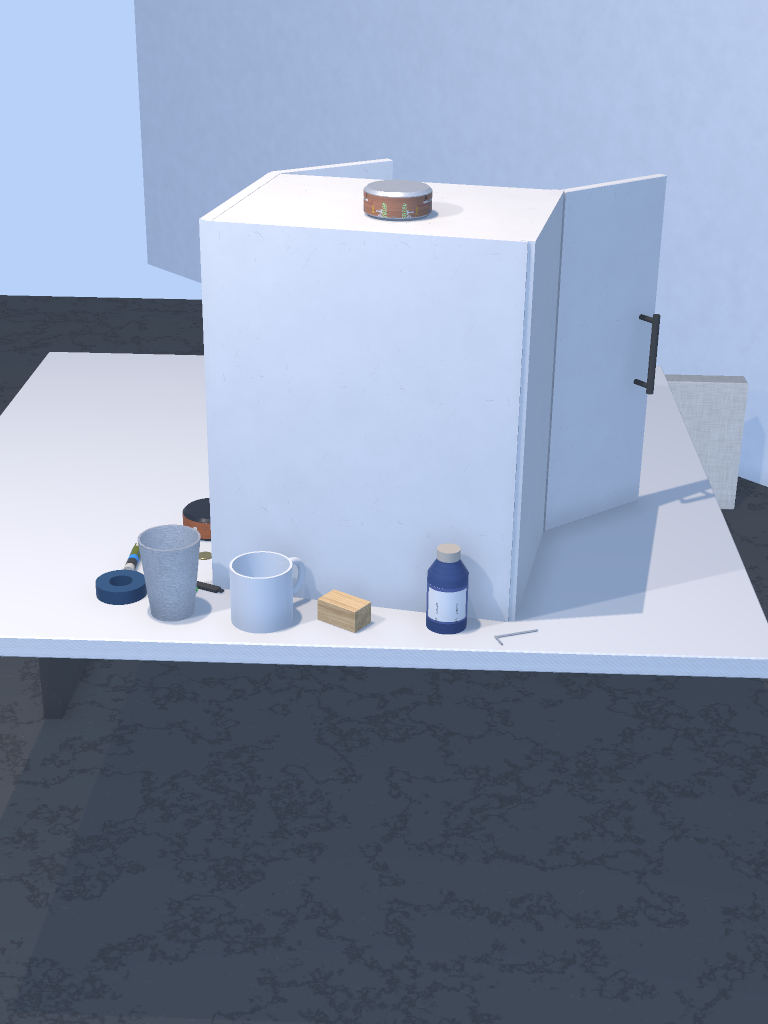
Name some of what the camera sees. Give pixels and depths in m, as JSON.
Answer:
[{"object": "mug", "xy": [263, 591], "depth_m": 1.899}, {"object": "block", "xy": [344, 611], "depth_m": 1.925}]

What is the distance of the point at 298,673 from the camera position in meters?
3.617

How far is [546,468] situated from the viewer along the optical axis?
2.172m

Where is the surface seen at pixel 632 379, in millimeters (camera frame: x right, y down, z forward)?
(366, -195, 2222)

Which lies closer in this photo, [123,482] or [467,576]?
[467,576]

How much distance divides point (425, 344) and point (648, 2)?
3134mm

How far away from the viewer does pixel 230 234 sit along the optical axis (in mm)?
1834

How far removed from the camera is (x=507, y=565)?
192.8 cm

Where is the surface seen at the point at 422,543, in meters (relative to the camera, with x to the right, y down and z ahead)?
(0.050, 0.041, 1.942)

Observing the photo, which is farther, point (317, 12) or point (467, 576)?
point (317, 12)

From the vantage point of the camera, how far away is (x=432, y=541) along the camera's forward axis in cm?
193.8

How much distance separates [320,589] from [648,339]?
62.9 cm

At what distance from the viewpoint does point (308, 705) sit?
348.4cm

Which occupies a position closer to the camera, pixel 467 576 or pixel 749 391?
pixel 467 576

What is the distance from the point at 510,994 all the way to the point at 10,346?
13.055 ft

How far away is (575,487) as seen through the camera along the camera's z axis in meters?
2.224

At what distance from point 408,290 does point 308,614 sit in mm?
450

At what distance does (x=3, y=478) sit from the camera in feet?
7.798
